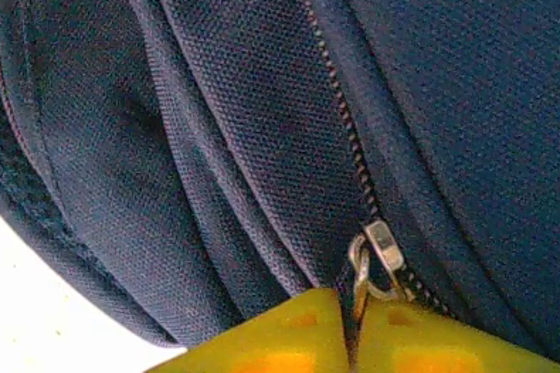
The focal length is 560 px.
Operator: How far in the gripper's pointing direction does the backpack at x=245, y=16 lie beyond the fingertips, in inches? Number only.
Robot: 0.9
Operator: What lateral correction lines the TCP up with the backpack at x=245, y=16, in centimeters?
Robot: 1.8 left
